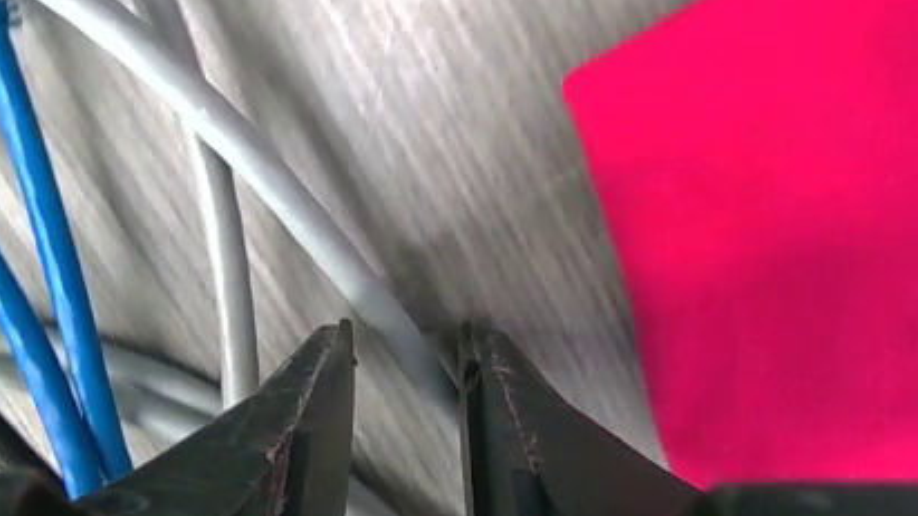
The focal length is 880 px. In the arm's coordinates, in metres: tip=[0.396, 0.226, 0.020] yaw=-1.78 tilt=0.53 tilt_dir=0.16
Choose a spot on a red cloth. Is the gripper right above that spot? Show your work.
Red cloth: pixel (863, 157)
Where the gripper would land: (406, 350)
Gap right in the image ≈ 0.064 m
Gap up in the image ≈ 0.041 m
Image right, in the arm's axes = (cos(yaw), sin(yaw)) = (cos(-1.78), sin(-1.78)) = (-0.208, -0.978)
Image up, in the arm's axes = (-sin(yaw), cos(yaw)) = (0.978, -0.208)
Move = gap right × image right + gap up × image up = 0.064 × (-0.208, -0.978) + 0.041 × (0.978, -0.208) = (0.027, -0.071) m
Goal = tip + move = (0.396, 0.226) + (0.027, -0.071) = (0.423, 0.155) m
Distance to move = √(0.027² + (-0.071)²) = 0.076 m
Lined up (within 0.02 m)? 0.076 ≥ 0.02, so no
